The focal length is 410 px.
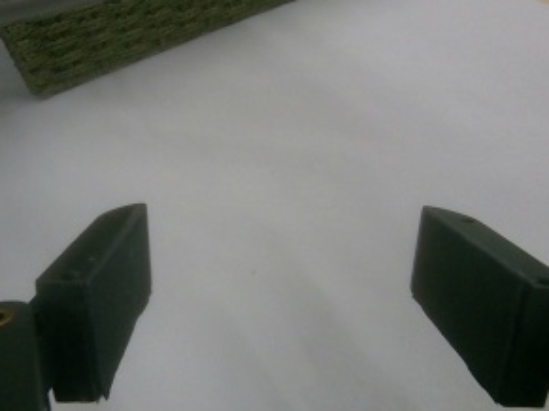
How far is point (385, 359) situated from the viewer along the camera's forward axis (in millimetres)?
191

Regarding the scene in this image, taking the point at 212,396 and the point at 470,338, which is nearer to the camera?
the point at 470,338

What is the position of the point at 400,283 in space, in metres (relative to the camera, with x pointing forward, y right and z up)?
(0.215, 0.064, -0.040)

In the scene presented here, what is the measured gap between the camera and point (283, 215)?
243 millimetres

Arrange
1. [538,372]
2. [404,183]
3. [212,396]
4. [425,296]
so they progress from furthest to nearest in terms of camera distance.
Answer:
[404,183], [212,396], [425,296], [538,372]

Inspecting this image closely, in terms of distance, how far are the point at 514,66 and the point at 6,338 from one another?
1.223ft

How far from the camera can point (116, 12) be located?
0.313m

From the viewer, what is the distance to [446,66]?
331mm

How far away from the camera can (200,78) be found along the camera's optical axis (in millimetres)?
330

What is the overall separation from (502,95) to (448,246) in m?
0.265

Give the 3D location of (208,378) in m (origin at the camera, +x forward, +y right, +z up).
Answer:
(0.187, -0.031, -0.080)

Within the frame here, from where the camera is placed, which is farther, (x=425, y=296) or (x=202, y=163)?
(x=202, y=163)

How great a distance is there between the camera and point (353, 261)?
22.3 cm

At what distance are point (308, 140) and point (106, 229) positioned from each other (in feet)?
0.694

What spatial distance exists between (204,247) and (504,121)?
8.67 inches

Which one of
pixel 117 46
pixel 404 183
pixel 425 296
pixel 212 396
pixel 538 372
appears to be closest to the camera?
pixel 538 372

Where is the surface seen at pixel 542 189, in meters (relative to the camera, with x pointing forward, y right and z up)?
(0.252, 0.157, 0.009)

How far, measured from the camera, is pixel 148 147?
283 millimetres

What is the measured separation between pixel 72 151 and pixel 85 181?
0.034 metres

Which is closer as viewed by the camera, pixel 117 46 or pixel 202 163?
pixel 202 163

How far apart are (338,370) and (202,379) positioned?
0.062 m

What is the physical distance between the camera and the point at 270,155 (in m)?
0.275

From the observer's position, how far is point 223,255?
8.94 inches
